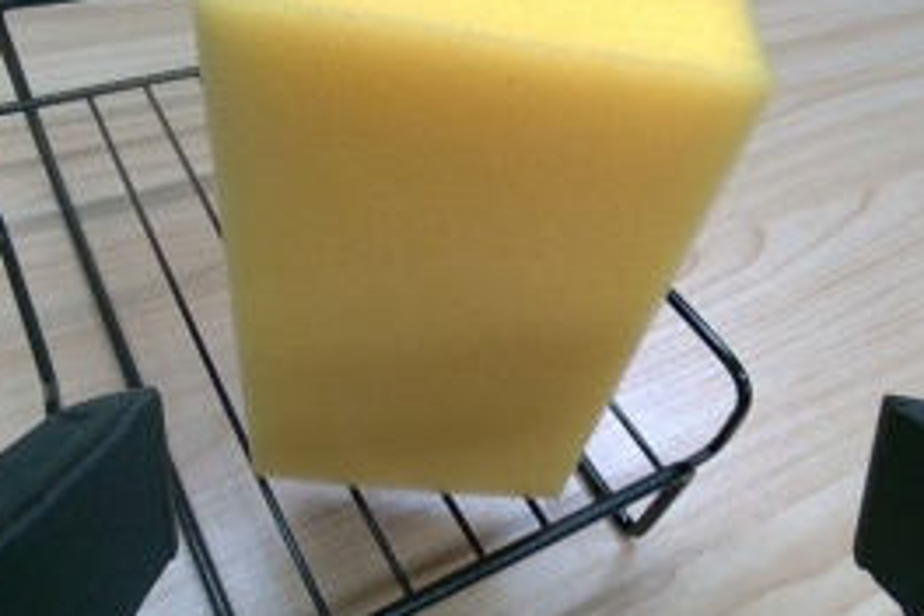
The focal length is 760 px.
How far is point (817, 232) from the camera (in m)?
0.296
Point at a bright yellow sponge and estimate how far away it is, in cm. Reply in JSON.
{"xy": [481, 113], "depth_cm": 9.2}
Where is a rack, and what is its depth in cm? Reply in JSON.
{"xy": [320, 561], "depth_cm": 19.6}
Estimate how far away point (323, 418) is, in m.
0.144
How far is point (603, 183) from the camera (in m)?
0.101
